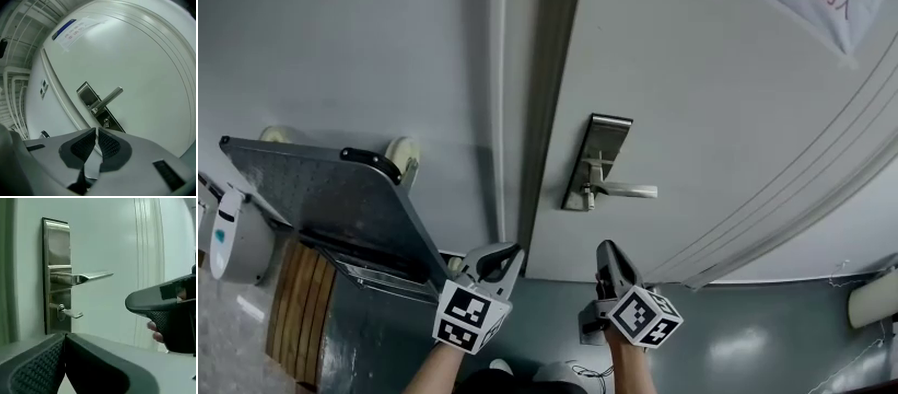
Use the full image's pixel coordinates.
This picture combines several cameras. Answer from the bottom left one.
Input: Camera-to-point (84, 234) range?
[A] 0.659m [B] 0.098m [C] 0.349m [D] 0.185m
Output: C
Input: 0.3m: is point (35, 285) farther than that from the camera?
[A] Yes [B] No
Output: B
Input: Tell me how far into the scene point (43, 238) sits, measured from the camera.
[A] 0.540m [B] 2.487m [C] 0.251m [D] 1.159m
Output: C
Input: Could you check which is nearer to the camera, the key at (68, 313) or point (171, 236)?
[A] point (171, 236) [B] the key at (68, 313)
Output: B
